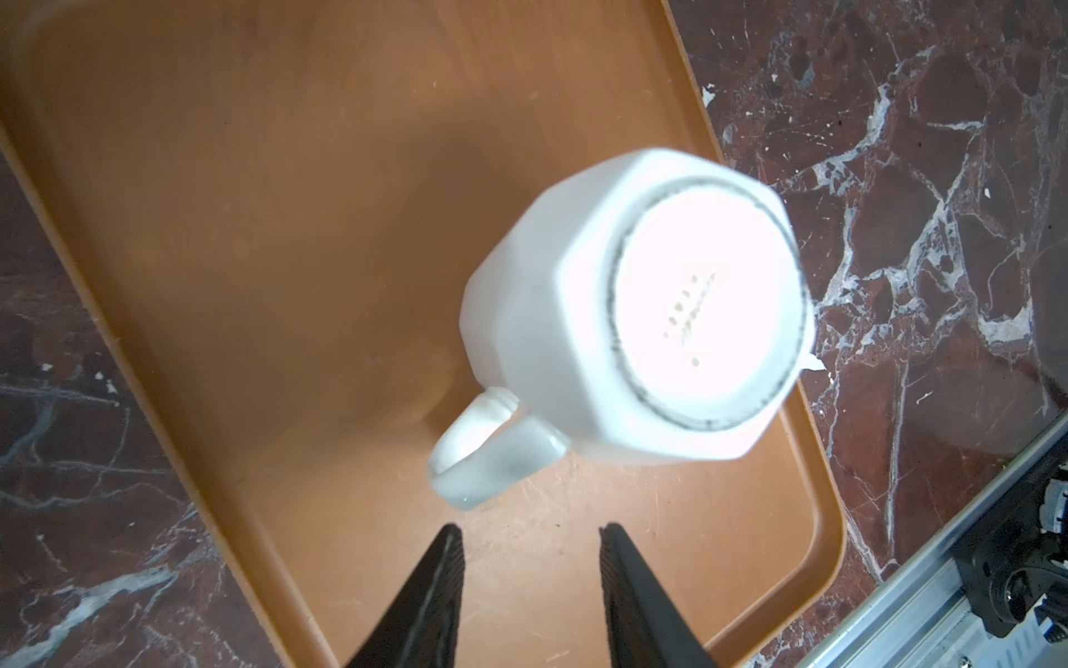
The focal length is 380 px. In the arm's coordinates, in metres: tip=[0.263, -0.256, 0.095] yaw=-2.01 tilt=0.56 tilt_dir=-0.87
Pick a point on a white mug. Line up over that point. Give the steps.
White mug: pixel (636, 312)
Spot straight below the gripper: (482, 456)
Gap right in the picture ≈ 0.013 m
Gap up in the picture ≈ 0.054 m
Picture right, in the arm's axes = (cos(yaw), sin(yaw)) = (cos(-2.01), sin(-2.01)) = (-0.425, -0.905)
Picture up, in the arm's axes = (-sin(yaw), cos(yaw)) = (0.905, -0.425)
Move = gap right * picture right + gap up * picture up = 0.013 * (-0.425, -0.905) + 0.054 * (0.905, -0.425) = (0.043, -0.035) m
Goal = tip + move = (0.263, -0.256) + (0.043, -0.035) = (0.306, -0.291) m
Distance to move = sqrt(0.043^2 + (-0.035)^2) = 0.055 m
Lined up to begin with (within 0.02 m)? 0.055 >= 0.02, so no
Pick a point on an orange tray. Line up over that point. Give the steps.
Orange tray: pixel (280, 165)
Spot straight below the gripper: (482, 456)
Gap right in the picture ≈ -0.085 m
Gap up in the picture ≈ 0.117 m
Picture right, in the arm's axes = (cos(yaw), sin(yaw)) = (cos(-2.01), sin(-2.01)) = (-0.425, -0.905)
Picture up, in the arm's axes = (-sin(yaw), cos(yaw)) = (0.905, -0.425)
Move = gap right * picture right + gap up * picture up = -0.085 * (-0.425, -0.905) + 0.117 * (0.905, -0.425) = (0.142, 0.027) m
Goal = tip + move = (0.263, -0.256) + (0.142, 0.027) = (0.405, -0.229) m
Distance to move = sqrt(0.142^2 + 0.027^2) = 0.145 m
Lined up to begin with (within 0.02 m)? 0.145 >= 0.02, so no
